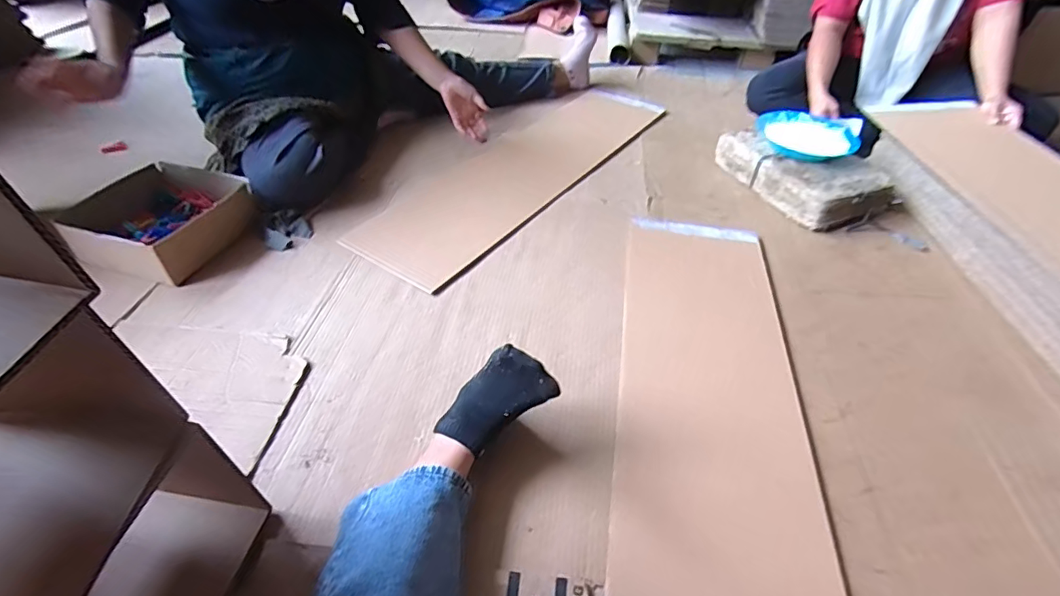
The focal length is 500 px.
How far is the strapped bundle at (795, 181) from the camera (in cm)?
116.2
